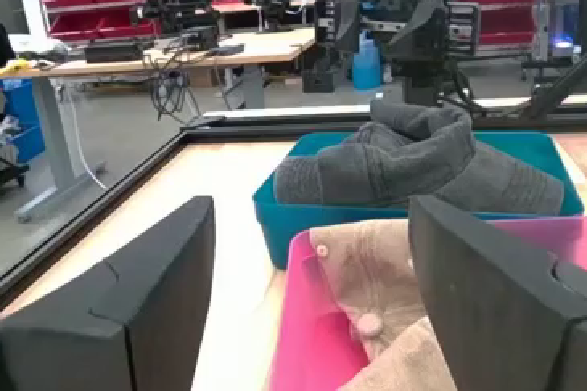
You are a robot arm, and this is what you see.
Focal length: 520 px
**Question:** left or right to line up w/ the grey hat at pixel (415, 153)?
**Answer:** right

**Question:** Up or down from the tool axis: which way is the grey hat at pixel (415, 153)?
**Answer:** down

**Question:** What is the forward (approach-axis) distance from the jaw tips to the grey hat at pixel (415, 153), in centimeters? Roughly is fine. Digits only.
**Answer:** 29

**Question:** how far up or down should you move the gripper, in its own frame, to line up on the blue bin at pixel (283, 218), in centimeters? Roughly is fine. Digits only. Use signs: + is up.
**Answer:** -17

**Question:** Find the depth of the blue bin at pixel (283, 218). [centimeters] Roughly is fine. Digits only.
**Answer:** 45

